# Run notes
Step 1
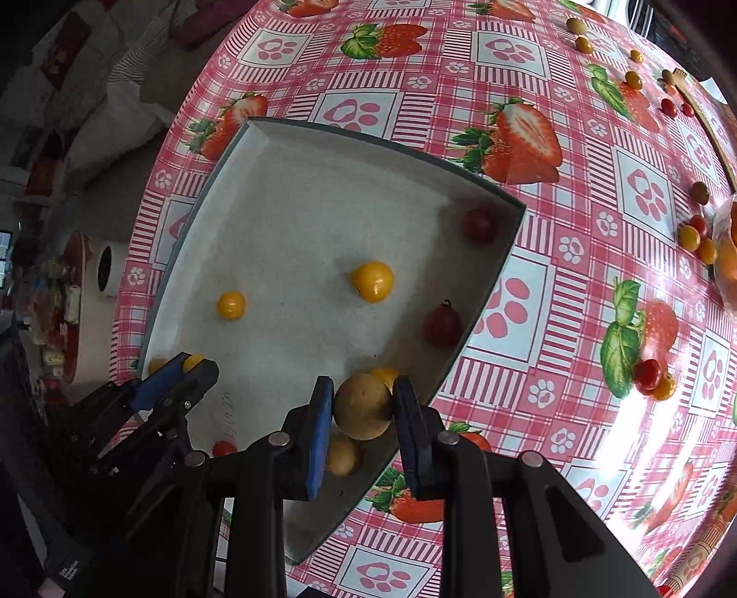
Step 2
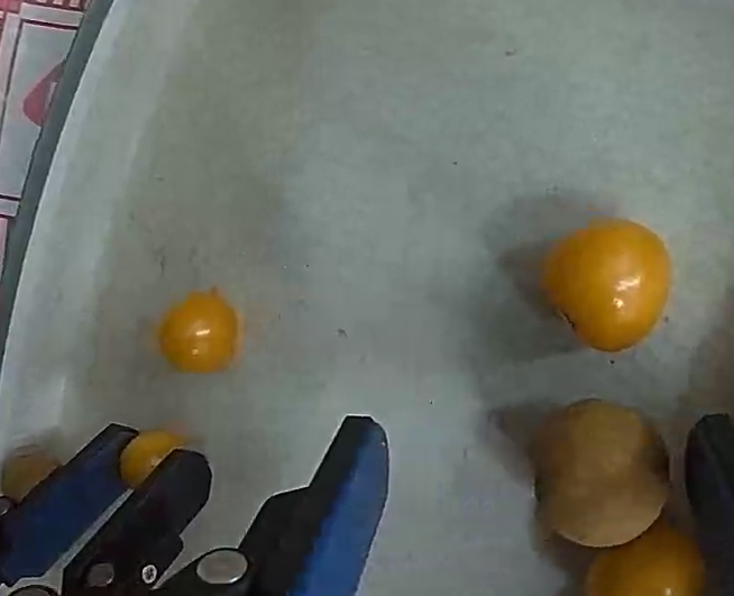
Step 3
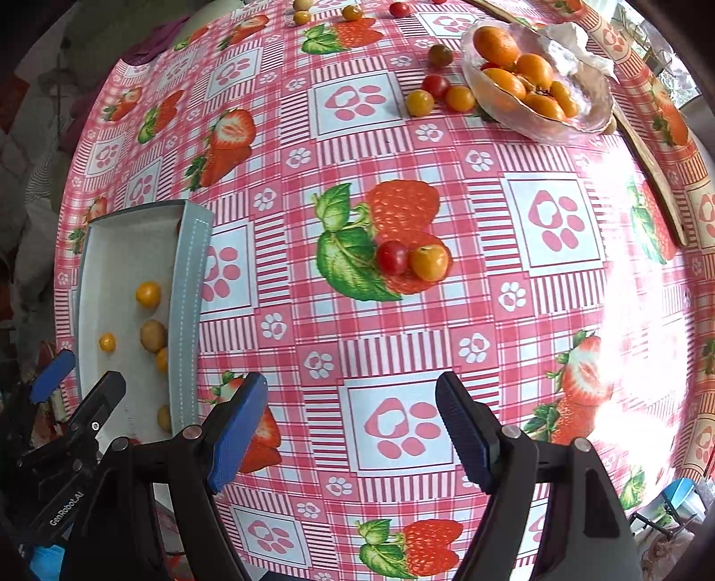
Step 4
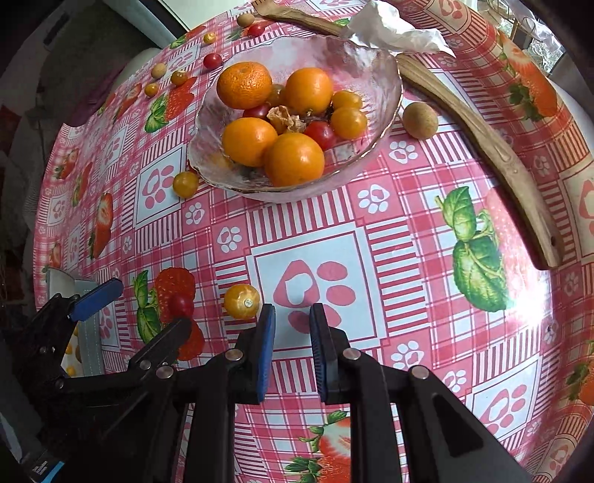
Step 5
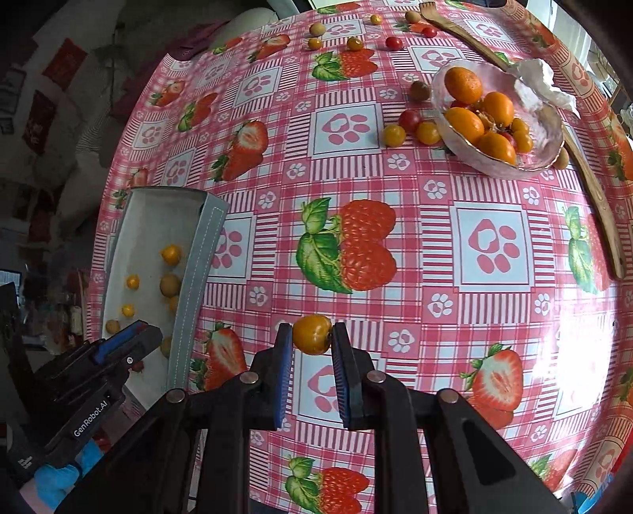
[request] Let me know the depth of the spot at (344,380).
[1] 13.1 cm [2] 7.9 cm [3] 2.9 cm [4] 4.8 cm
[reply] [2]
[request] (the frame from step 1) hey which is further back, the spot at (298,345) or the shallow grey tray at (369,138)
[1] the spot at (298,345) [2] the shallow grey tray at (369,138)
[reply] [1]
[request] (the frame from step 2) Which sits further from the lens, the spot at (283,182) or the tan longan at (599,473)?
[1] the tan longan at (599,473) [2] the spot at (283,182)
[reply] [2]
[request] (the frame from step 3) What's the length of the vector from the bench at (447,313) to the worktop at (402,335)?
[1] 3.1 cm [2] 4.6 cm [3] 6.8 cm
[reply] [1]
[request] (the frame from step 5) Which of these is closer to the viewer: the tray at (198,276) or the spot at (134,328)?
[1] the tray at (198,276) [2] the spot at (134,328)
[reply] [2]
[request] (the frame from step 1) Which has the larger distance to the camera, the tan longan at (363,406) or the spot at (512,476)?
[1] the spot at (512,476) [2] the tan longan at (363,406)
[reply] [2]
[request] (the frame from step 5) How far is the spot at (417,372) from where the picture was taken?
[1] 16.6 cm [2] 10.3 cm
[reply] [1]
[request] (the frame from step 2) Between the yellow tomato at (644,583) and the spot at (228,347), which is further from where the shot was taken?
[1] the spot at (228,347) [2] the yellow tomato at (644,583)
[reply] [1]
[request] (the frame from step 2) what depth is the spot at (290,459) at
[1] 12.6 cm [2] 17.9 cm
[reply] [2]
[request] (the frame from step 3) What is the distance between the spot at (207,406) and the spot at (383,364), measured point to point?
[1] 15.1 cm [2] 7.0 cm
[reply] [1]
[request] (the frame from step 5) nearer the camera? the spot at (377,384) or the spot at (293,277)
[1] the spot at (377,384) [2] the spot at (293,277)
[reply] [1]
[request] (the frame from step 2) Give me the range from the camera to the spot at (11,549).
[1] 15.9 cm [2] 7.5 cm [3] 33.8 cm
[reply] [1]
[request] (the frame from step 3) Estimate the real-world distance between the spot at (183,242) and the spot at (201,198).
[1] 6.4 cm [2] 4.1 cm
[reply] [1]
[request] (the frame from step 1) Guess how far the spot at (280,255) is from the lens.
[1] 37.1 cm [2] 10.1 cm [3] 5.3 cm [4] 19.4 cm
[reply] [4]
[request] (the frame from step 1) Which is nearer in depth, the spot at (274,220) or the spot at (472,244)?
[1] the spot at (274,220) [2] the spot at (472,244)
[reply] [2]
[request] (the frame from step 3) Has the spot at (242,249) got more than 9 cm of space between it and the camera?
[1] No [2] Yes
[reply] [2]
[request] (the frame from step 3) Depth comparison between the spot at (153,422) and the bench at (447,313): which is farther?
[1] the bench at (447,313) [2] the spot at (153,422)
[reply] [2]
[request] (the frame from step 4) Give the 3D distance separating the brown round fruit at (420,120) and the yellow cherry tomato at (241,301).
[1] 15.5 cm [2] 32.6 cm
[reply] [1]
